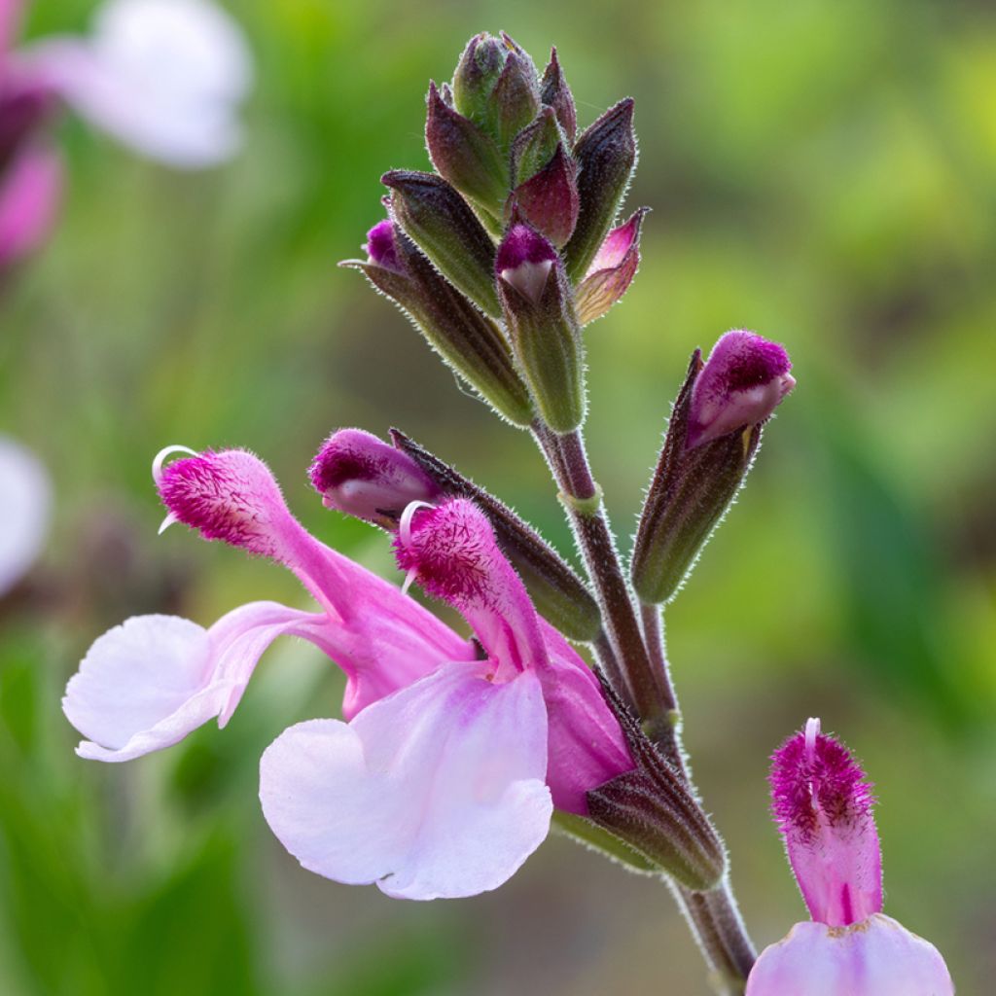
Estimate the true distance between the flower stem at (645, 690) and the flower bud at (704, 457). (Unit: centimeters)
1.2 centimeters
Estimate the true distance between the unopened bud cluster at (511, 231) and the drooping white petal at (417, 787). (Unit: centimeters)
2.7 centimeters
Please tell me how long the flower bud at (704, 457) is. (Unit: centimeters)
1.5 centimeters
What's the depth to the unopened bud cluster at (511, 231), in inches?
4.3 inches
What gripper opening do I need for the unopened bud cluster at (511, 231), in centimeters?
1.4 centimeters
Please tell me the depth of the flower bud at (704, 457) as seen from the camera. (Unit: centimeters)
11.5 centimeters
